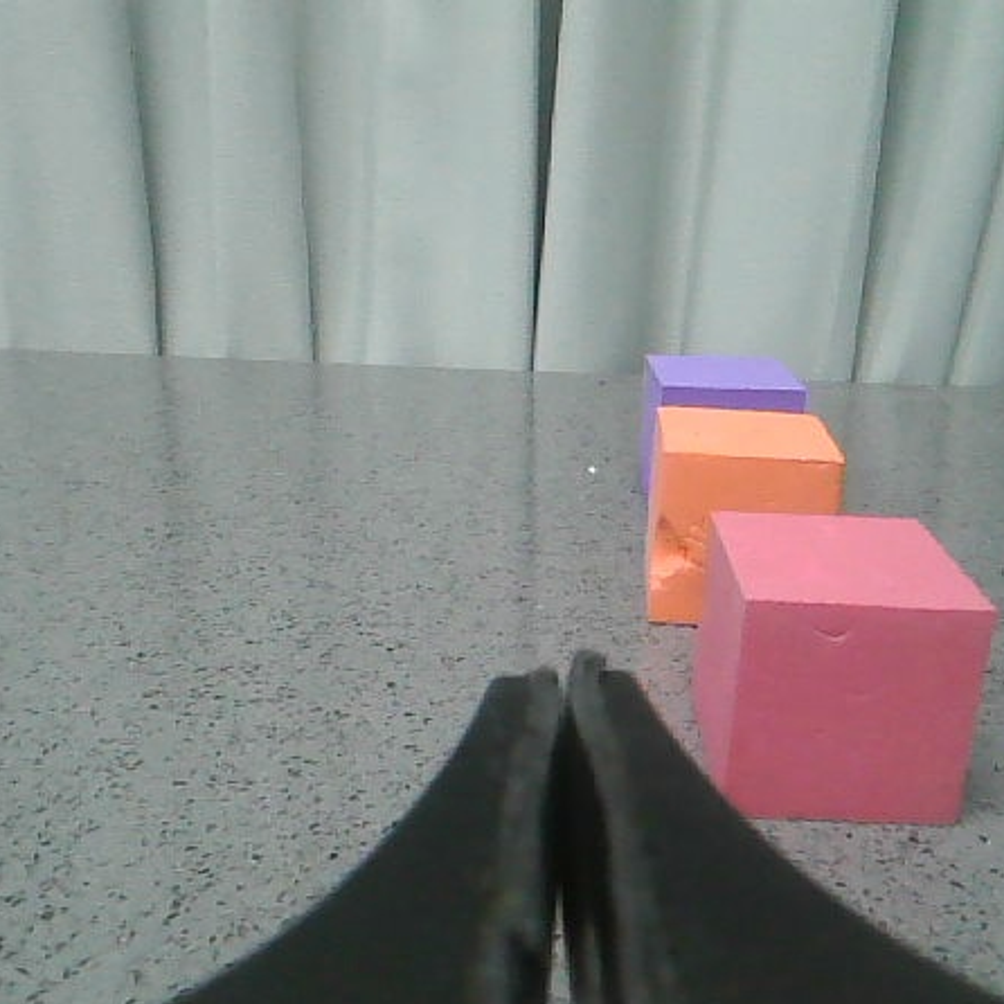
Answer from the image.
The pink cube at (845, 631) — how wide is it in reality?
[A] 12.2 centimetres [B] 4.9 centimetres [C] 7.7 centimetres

[C] 7.7 centimetres

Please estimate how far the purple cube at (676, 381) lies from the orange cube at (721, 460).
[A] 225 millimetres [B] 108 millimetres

[B] 108 millimetres

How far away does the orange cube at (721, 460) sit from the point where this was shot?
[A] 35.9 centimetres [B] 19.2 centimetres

[A] 35.9 centimetres

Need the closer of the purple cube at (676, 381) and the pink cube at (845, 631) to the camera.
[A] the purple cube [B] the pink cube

[B] the pink cube

